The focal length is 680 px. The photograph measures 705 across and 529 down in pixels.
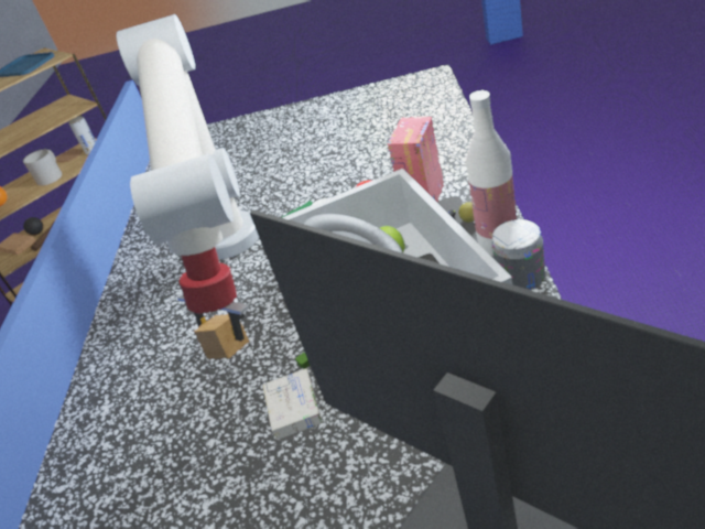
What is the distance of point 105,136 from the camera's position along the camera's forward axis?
1653 mm

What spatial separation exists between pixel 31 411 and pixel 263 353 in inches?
14.91

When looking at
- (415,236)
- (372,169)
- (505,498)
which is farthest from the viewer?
(372,169)

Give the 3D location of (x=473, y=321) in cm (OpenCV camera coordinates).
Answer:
(10.7, 5.0, 59.9)

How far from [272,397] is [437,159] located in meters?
0.623

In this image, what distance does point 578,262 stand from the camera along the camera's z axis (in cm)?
225.3

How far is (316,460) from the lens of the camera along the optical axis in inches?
38.57

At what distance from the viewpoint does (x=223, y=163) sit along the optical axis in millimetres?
1346

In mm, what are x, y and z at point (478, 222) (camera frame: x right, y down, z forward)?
(225, -76, 1207)

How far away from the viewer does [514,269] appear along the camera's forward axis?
111.0cm

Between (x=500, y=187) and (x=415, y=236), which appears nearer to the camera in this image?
(x=500, y=187)

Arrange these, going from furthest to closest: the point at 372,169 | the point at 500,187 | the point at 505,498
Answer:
the point at 372,169, the point at 500,187, the point at 505,498

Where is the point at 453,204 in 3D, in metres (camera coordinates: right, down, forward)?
(0.208, -0.124, 1.395)

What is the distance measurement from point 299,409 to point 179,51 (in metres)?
0.701

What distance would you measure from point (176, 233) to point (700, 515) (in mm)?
712

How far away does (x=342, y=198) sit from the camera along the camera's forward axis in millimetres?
1289

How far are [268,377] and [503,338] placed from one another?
2.044 ft

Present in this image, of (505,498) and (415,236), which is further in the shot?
(415,236)

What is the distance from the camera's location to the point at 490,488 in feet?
2.345

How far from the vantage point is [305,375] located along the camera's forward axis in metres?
1.083

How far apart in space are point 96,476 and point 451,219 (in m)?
0.694

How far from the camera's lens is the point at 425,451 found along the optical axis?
2.690ft
